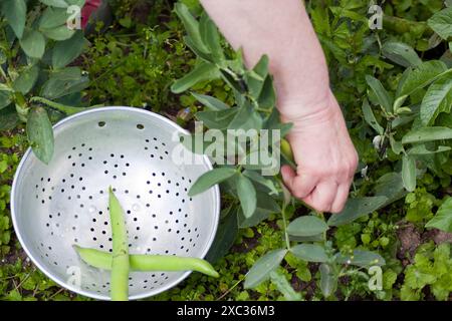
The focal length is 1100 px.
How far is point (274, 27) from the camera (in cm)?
99.1
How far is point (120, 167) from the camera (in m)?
1.317
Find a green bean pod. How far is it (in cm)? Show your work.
Position in the image: (148, 262)
Edges: (78, 254), (213, 268)
Span in the image = sqrt((213 - 78)^2 + (268 - 254)^2) = 136 px
Actual span: about 14.8 cm
Depth = focal length * actual span / span in the image = 1100 * 14.8 / 136 = 119.7 cm
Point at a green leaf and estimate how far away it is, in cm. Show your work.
Position in the image: (357, 210)
Edges: (328, 223), (385, 197)
Span in the image = sqrt((385 - 328)^2 + (223 - 197)^2) = 63 px
Actual span: about 6.6 cm
Depth = focal length * actual span / span in the image = 1100 * 6.6 / 63 = 115.2 cm
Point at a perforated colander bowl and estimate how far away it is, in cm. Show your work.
Position in the image: (85, 200)
Edges: (11, 210), (216, 190)
Span in the image = sqrt((216 - 11)^2 + (210 - 190)^2) = 206 px
Actual span: about 24.2 cm
Depth = focal length * actual span / span in the image = 1100 * 24.2 / 206 = 129.2 cm
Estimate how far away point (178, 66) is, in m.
1.404
